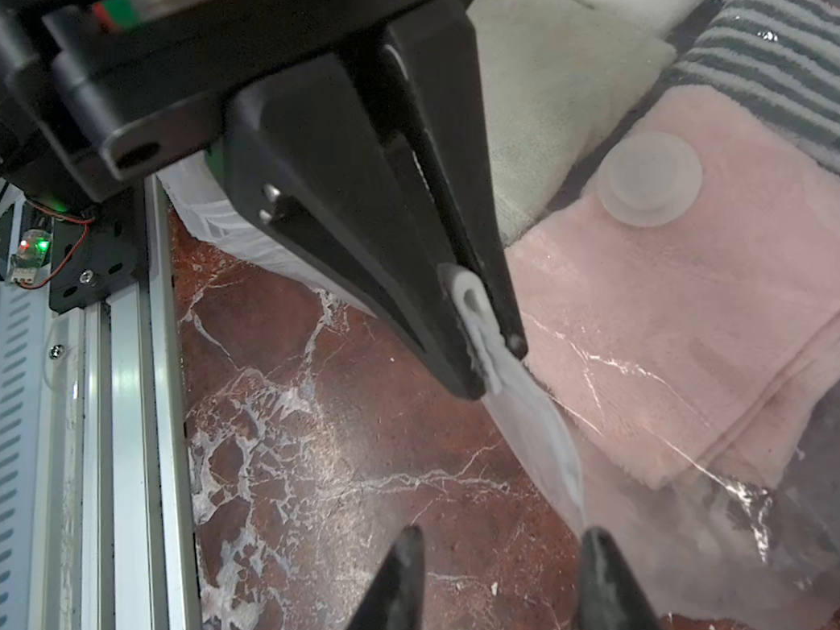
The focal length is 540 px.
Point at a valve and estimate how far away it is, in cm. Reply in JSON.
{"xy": [649, 180], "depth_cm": 29.2}
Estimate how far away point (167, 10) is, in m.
0.089
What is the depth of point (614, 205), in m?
0.290
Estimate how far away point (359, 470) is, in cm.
29.8
